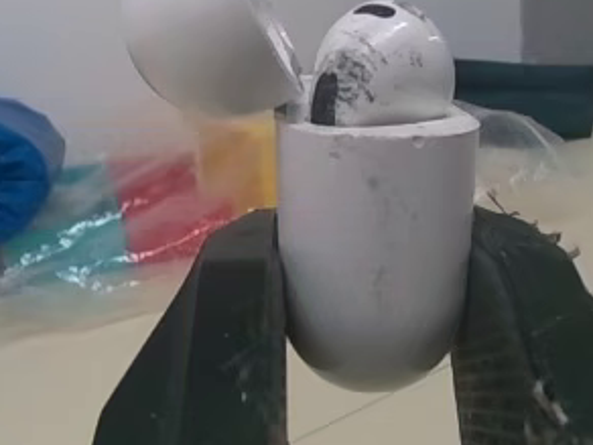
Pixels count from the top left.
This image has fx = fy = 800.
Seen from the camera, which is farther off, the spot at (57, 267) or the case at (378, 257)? The spot at (57, 267) is more distant.
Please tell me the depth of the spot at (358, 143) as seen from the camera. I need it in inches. Somewhere near 2.9 in.
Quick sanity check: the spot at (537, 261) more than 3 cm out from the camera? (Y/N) Y
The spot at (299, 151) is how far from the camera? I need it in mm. The depth is 77 mm.
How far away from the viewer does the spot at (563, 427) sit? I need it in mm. 62 mm from the camera.
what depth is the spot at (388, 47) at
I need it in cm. Its depth is about 7.5 cm.
